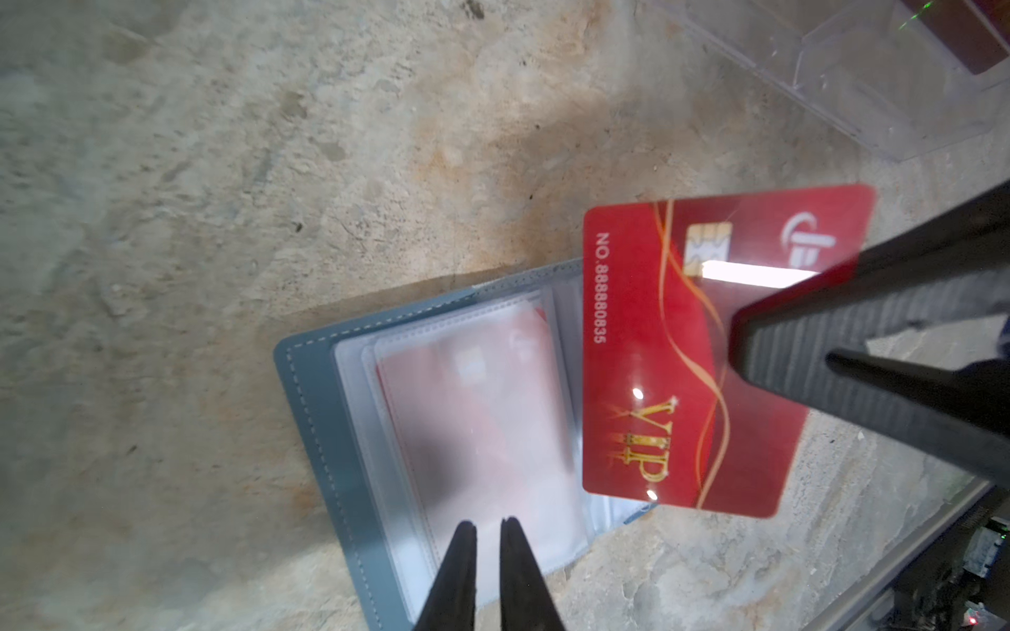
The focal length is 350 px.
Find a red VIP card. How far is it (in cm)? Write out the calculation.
Pixel: (692, 439)
Edges: (729, 195), (729, 512)
Size in pixels = 512 - 195 = 317 px
True size ≈ 8.1 cm
Depth = focal length · true size / size in pixels = 350 · 8.1 / 317 = 8.9 cm
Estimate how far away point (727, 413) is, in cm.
9.2
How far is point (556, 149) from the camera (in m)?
0.122
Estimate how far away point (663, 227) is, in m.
0.083
